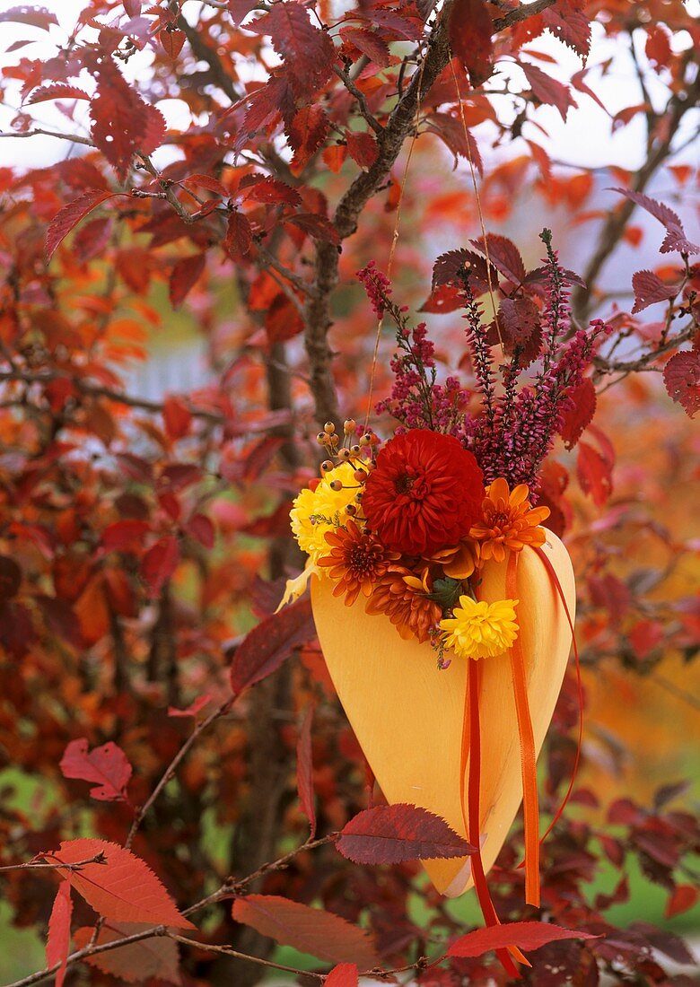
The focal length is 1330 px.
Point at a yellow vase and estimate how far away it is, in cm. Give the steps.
Pixel: (433, 700)
Edges: (435, 886), (489, 563)
Apparent size = sqrt((489 - 435)^2 + (886 - 563)^2) = 327 px
Real size ≈ 17.8 cm
Distance = focal length * real size / apparent size = 1330 * 17.8 / 327 = 72.4 cm
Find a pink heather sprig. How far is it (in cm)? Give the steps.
Pixel: (415, 369)
Edges: (370, 263), (444, 432)
Apparent size = sqrt((444 - 370)^2 + (432 - 263)^2) = 184 px
Real size ≈ 10.3 cm
Distance = focal length * real size / apparent size = 1330 * 10.3 / 184 = 74.5 cm
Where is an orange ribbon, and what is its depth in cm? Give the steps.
Pixel: (526, 753)
Edges: (511, 552), (538, 907)
Apparent size = sqrt((538 - 511)^2 + (907 - 552)^2) = 356 px
Real size ≈ 18.4 cm
Distance = focal length * real size / apparent size = 1330 * 18.4 / 356 = 68.7 cm
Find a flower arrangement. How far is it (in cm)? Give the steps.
Pixel: (444, 474)
Edges: (385, 613), (545, 231)
Apparent size = sqrt((545 - 385)^2 + (613 - 231)^2) = 414 px
Real size ≈ 22.1 cm
Distance = focal length * real size / apparent size = 1330 * 22.1 / 414 = 71.0 cm
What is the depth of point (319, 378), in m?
0.90
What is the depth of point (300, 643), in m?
0.83
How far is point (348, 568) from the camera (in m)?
0.71
